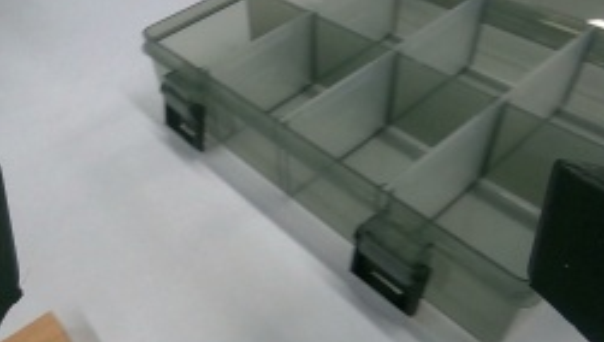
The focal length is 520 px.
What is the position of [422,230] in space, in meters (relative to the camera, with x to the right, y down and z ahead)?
(0.035, 0.018, 0.160)

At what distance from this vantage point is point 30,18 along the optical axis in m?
0.343

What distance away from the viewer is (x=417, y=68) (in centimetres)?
21.9

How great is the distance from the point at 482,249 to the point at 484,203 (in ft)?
0.074

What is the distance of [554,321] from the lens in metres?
0.183

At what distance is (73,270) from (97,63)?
0.148 m

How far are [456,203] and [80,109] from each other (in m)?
0.192

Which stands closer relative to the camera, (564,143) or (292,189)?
(564,143)

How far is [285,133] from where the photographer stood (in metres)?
0.191

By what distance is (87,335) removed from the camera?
179 millimetres

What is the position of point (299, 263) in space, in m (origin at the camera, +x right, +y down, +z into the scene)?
(-0.001, 0.035, 0.199)

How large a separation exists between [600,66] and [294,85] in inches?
5.12

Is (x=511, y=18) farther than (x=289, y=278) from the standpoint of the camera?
Yes

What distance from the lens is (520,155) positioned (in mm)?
205

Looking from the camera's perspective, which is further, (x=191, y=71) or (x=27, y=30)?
(x=27, y=30)

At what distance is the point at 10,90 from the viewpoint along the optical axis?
284 mm

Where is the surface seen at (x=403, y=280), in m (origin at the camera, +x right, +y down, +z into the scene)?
(0.031, 0.035, 0.169)

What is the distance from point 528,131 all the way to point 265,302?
0.111m

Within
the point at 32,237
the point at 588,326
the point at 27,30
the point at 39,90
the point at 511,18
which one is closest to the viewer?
the point at 588,326

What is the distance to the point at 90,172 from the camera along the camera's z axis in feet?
0.775

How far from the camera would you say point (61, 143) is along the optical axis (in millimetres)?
251

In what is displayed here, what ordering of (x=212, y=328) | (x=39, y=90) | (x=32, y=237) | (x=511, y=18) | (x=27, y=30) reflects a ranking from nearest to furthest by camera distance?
(x=212, y=328), (x=32, y=237), (x=511, y=18), (x=39, y=90), (x=27, y=30)

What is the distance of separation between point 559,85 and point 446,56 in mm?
49
